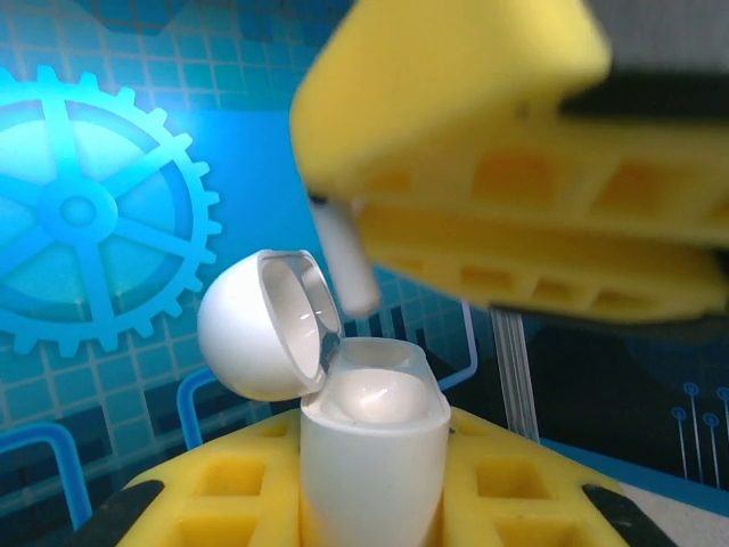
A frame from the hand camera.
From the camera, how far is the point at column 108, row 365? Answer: About 45.7 centimeters from the camera.
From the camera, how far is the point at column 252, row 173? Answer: About 55.9 centimeters from the camera.
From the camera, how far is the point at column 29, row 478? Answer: About 41.5 centimeters from the camera.
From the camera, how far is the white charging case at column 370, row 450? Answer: About 5.2 centimeters from the camera.
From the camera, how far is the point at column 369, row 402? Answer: About 6.2 centimeters from the camera.
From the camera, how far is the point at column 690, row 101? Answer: About 3.3 centimeters from the camera.
